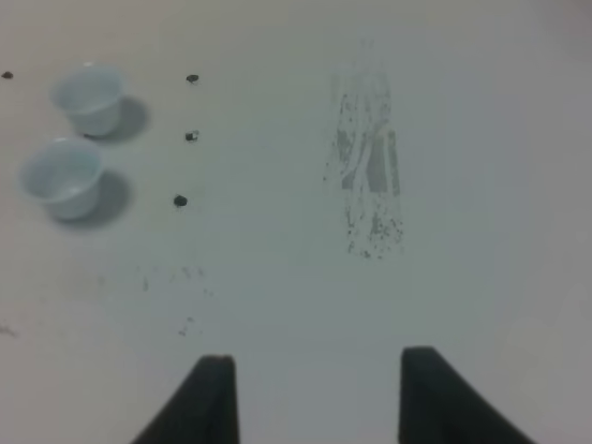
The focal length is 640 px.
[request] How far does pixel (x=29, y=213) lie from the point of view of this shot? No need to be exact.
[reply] 47 centimeters.
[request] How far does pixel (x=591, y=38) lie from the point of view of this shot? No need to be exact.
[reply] 59 centimeters.
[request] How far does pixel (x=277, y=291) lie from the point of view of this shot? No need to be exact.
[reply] 43 centimeters.
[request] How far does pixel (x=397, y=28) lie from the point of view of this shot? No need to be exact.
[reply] 61 centimeters.
